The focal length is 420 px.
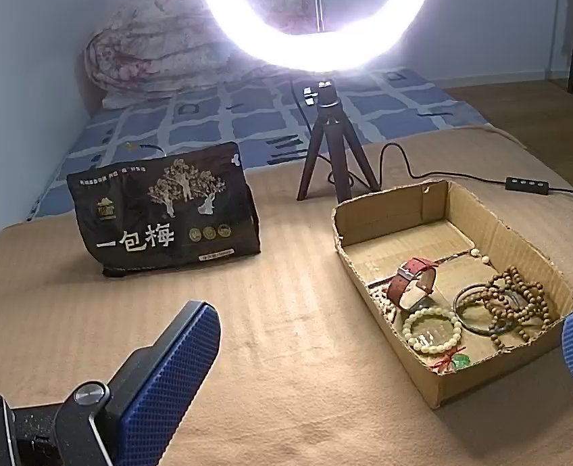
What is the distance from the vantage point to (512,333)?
1.184ft

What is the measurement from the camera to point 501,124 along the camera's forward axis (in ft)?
4.84

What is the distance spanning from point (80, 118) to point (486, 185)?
3.626 feet

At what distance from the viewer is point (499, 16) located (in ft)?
5.32

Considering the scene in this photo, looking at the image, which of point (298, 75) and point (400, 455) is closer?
point (400, 455)

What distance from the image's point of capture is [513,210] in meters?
0.52

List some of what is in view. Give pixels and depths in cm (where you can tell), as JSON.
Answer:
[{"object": "small green pendant", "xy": [459, 361]}, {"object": "cardboard box", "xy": [522, 248], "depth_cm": 38.9}, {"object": "pale green bead bracelet", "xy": [432, 329]}, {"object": "dark bangle", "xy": [471, 307]}, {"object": "red-strapped watch", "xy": [417, 275]}, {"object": "black snack bag", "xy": [163, 212], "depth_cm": 50.9}]

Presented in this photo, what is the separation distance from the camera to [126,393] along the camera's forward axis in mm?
84

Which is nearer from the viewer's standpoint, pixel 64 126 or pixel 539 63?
pixel 64 126

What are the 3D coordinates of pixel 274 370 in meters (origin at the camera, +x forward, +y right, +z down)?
(0.394, -0.016, 0.134)

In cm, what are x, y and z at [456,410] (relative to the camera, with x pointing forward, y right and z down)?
(32.1, 14.0, 16.1)

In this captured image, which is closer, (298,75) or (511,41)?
(298,75)

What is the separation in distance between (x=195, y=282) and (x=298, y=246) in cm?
14.1

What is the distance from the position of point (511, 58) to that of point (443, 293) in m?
1.90

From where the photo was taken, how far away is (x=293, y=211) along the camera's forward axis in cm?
60.7

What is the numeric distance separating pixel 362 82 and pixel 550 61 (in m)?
1.49

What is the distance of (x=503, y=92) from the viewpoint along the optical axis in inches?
68.67

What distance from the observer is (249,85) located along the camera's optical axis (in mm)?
1161
